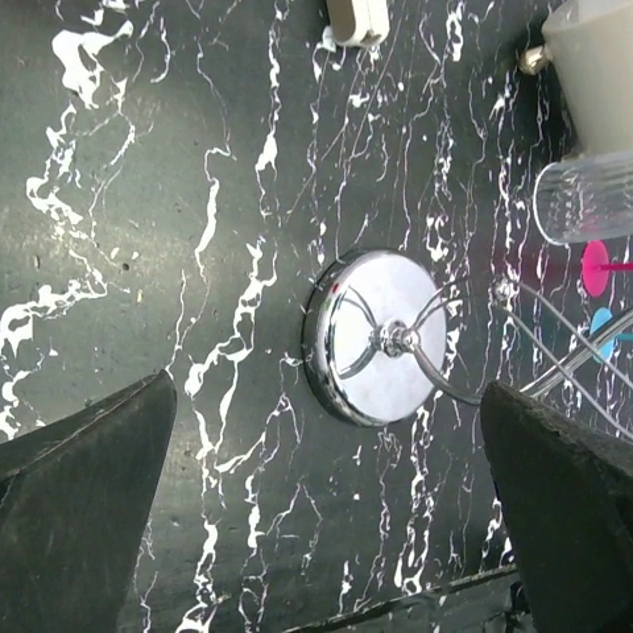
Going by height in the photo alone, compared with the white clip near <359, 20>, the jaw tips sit lower.
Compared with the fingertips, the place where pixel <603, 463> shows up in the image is lower.
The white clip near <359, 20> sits 32.4 cm from the gripper's fingertips.
